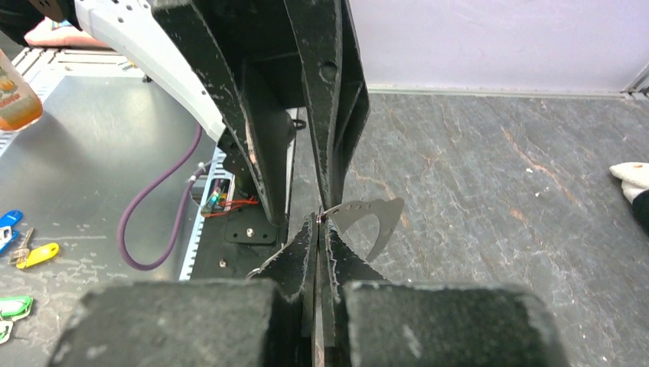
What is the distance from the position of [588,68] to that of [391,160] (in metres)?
0.50

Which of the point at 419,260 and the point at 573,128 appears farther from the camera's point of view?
the point at 573,128

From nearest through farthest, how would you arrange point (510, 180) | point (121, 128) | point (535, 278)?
point (535, 278) < point (510, 180) < point (121, 128)

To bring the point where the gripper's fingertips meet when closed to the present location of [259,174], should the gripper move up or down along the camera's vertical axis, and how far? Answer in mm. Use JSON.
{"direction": "up", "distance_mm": 22}

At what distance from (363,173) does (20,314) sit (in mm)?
469

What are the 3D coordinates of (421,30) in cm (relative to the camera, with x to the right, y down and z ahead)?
(18.6, -29.1, 62.2)

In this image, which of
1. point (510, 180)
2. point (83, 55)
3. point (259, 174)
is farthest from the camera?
point (83, 55)

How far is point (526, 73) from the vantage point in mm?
692

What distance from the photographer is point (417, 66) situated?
27.06 inches

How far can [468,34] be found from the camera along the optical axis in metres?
0.63

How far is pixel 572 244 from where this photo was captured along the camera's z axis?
45.6 centimetres

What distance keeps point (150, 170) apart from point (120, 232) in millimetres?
199

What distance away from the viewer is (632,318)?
1.311 feet

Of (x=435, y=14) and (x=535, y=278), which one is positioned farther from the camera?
(x=435, y=14)

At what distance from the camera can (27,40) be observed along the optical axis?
69.4cm

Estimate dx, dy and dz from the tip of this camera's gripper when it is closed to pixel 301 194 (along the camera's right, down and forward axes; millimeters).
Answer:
(-31, -2, 346)

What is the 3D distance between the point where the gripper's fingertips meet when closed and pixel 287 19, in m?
0.09

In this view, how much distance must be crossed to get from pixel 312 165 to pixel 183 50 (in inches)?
15.25

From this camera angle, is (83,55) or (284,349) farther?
(83,55)

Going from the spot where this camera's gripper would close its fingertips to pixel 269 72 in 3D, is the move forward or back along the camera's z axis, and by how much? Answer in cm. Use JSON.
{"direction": "forward", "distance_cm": 3.1}

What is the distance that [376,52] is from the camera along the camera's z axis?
0.66m

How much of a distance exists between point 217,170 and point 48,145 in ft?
0.95

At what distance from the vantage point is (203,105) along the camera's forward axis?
36.9cm

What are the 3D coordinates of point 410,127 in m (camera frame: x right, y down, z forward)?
(0.155, -0.101, 0.584)

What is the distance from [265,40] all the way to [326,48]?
3.9 cm

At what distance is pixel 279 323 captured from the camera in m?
0.04

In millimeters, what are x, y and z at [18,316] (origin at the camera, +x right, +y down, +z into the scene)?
(-351, 152, 379)
